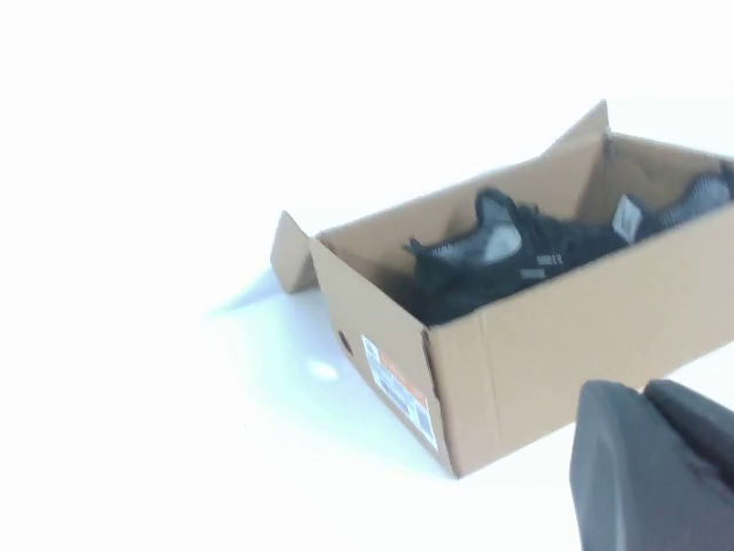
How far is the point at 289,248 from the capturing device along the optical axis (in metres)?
0.73

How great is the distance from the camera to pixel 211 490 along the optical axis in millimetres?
528

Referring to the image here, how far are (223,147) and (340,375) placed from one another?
26.0 cm

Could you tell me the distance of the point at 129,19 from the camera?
62.4cm

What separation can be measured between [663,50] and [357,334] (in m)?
0.57

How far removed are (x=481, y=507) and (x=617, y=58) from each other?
60.4 centimetres

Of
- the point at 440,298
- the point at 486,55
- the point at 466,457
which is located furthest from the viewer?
the point at 486,55

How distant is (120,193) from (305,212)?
19.1 cm

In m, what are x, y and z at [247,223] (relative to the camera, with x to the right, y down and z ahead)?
(-0.127, -0.055, 0.742)

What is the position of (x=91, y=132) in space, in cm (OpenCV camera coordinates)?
(-25.4, -13.2, 65.0)

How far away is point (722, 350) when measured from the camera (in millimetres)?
531

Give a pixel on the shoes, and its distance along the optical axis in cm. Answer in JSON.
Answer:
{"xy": [506, 246], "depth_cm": 60.6}

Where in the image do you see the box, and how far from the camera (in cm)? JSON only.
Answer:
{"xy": [551, 334], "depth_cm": 45.8}

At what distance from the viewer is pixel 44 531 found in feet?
1.75

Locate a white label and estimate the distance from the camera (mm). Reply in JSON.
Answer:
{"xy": [401, 389], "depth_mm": 503}

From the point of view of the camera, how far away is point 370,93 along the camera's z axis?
73.7 centimetres

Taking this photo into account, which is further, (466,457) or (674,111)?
(674,111)

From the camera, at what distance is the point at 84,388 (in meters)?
0.71

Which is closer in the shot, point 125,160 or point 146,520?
point 146,520

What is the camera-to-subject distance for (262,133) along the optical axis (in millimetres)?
709
